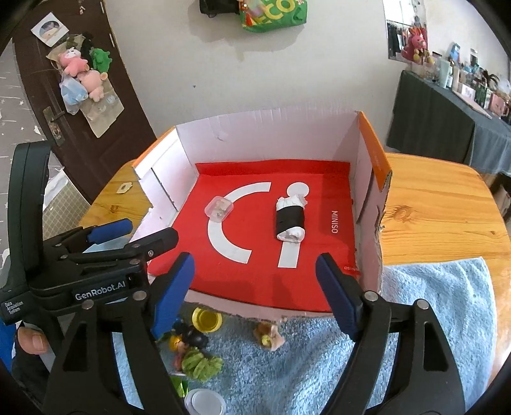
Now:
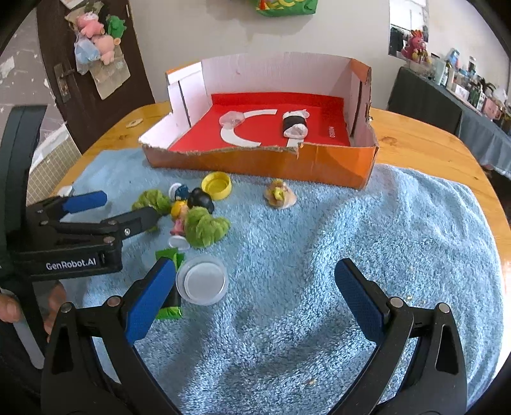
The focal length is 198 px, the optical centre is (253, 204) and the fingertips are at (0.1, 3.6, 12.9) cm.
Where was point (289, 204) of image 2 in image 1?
[277, 347]
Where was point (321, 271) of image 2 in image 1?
[300, 406]
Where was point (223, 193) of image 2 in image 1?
[214, 328]
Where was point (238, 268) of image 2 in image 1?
[232, 397]
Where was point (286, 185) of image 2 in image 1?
[275, 328]
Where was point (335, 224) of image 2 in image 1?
[321, 364]
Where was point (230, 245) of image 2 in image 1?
[224, 379]
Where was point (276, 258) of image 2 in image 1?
[264, 391]
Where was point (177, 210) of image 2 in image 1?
[174, 346]
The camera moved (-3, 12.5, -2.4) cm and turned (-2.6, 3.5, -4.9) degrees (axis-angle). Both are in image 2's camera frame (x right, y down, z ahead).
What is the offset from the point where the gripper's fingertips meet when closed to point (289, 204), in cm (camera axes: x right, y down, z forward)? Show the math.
Same point in image 1: (277, 347)
Lens distortion: too large to triangulate
Depth by eye ≈ 17.6 cm
Right of the camera = (x - centre x) · depth / focal length = (289 - 253) · 17.6 / 198 = 3.2 cm
Down from the camera = (y - centre y) · depth / focal length = (204 - 204) · 17.6 / 198 = 0.0 cm
Offset = (right, down, depth) - fingertips = (3.2, 0.0, 17.6) - (0.1, 3.6, 12.9) = (3.1, -3.6, 4.7) cm
Between the fingers? no
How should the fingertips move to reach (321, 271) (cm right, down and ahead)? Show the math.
Same point in image 1: (300, 406)
Lens distortion: too large to triangulate
Depth by eye ≈ 13.5 cm
Right of the camera ≈ 5.1 cm
Down from the camera ≈ 5.0 cm
Offset = (right, down, depth) - fingertips = (5.1, 5.0, 13.5) - (0.1, 3.6, 12.9) = (5.0, 1.4, 0.6) cm
Between the fingers? maybe
